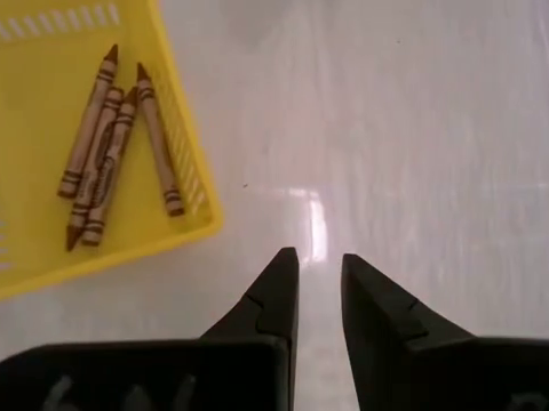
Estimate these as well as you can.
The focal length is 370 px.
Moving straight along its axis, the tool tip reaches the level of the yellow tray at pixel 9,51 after 12.4 centimetres.
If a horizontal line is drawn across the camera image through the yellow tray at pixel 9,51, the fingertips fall below it.
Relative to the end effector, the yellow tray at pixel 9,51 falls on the left.
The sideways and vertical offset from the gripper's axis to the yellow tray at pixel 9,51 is 16.6 centimetres left and 6.5 centimetres up.
